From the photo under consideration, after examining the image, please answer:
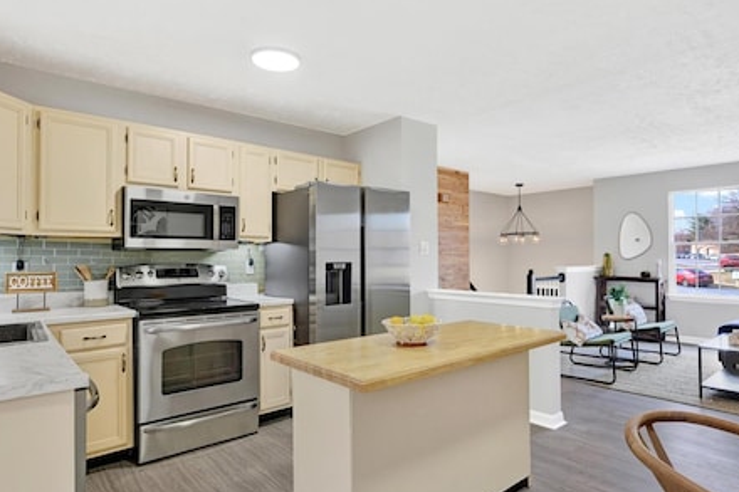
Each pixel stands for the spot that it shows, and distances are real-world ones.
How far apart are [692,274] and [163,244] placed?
6.95m

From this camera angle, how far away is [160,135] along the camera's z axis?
3.40 m

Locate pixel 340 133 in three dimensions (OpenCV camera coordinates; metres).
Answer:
(-0.28, -1.09, 4.61)

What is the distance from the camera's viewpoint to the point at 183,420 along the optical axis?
3.02 m

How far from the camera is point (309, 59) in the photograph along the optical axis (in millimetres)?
2998

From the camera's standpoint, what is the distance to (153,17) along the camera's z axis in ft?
8.27

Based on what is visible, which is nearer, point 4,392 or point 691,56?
point 4,392

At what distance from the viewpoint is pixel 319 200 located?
11.4ft

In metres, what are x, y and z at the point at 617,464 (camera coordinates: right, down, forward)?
(1.51, 1.33, 2.70)

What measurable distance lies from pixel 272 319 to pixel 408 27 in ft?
7.21

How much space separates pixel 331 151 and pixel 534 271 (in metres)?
5.63

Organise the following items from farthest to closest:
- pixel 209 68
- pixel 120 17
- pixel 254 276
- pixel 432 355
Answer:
pixel 254 276, pixel 209 68, pixel 120 17, pixel 432 355

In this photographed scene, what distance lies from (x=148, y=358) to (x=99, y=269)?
2.84 feet

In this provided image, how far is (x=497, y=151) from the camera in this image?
545cm

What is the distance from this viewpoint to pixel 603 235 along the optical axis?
7.32 meters

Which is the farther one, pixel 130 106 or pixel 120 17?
pixel 130 106

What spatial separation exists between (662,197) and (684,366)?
108 inches

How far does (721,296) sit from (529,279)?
8.53ft

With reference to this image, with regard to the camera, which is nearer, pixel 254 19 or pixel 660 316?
pixel 254 19

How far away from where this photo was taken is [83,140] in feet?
10.2

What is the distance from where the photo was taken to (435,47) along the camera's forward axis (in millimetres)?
2816

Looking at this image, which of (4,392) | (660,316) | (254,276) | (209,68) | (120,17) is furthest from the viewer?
(660,316)

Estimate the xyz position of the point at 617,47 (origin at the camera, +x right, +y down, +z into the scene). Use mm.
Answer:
(1500, -1191, 2802)
